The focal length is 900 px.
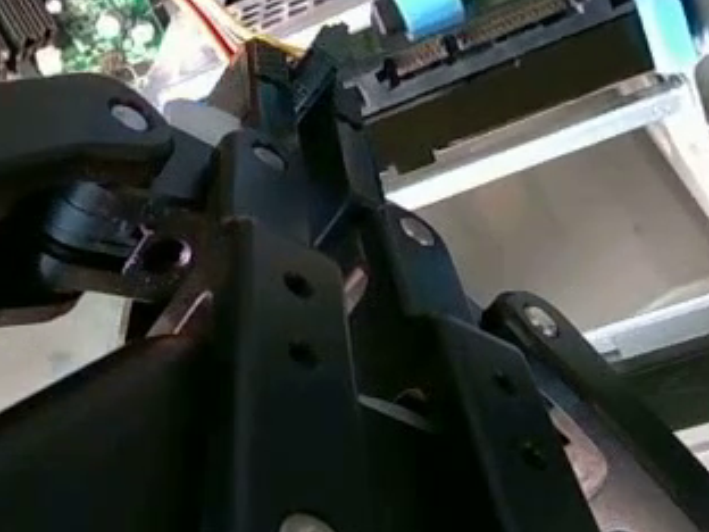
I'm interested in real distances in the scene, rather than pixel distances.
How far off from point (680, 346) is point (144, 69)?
8.03 inches

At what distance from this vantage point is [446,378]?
0.319 ft

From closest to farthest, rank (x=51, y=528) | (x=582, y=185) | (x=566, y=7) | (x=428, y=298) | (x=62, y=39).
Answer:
(x=51, y=528)
(x=428, y=298)
(x=566, y=7)
(x=582, y=185)
(x=62, y=39)

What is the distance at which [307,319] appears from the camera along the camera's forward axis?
3.58 inches

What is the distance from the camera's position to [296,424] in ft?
0.254

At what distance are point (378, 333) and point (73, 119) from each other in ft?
0.150

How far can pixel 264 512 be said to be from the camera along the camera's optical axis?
6.7 cm

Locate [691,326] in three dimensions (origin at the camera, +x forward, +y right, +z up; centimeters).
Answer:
(19.4, 6.7, -1.2)

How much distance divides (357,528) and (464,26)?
4.95 inches

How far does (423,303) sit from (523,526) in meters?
0.039

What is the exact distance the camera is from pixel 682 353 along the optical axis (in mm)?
193

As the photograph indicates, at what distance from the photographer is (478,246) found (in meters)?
0.280

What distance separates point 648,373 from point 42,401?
14.6cm

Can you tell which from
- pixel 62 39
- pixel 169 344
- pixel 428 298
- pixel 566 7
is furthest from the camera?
pixel 62 39

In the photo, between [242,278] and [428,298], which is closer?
[242,278]

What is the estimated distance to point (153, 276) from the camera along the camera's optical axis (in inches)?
4.36

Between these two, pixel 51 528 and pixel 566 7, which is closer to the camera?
pixel 51 528

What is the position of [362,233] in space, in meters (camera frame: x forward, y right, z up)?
(0.130, 0.001, 0.005)

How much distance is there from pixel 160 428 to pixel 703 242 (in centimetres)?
17.7

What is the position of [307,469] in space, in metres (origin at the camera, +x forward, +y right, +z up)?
(0.074, -0.004, -0.016)

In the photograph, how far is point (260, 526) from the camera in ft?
0.217

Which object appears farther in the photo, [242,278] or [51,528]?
[242,278]

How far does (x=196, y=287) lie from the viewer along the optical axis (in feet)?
0.332
